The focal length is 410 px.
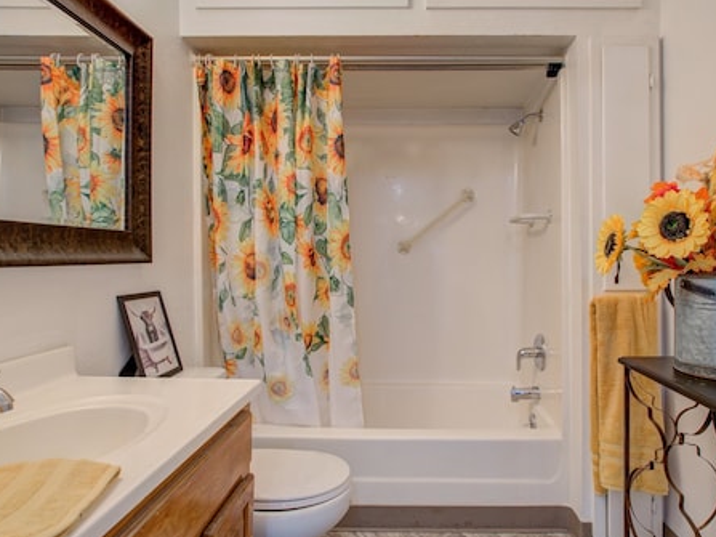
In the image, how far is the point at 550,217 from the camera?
1.70 meters

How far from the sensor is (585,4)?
1.40m

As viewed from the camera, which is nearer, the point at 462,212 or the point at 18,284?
the point at 18,284

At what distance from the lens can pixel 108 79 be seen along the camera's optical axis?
4.21ft

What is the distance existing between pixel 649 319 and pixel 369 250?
1.55 metres

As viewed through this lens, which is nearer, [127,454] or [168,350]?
[127,454]

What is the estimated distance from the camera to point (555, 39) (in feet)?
4.76

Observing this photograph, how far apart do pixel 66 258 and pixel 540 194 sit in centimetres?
184

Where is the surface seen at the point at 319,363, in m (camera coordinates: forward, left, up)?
(1.70, 0.14, -0.38)

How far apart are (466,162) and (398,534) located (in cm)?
191

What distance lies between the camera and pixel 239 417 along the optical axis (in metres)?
1.01

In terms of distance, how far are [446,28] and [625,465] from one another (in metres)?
1.60

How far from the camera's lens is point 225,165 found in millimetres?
1675

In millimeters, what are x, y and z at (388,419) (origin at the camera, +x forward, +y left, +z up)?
(2392, -198, -877)

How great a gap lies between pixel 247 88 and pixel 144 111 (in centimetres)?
41

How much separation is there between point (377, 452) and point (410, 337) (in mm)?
961

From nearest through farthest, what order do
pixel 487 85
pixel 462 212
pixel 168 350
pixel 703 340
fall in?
1. pixel 703 340
2. pixel 168 350
3. pixel 487 85
4. pixel 462 212

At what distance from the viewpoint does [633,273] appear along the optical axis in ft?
4.47

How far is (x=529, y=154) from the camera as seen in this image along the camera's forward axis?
2.13 m

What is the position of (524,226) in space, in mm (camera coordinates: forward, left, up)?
(2234, -972, 242)

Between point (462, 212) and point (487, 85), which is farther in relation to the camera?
point (462, 212)

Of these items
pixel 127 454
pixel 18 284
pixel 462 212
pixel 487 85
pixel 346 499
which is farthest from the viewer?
pixel 462 212

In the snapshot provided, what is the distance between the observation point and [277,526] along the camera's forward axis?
1158 mm
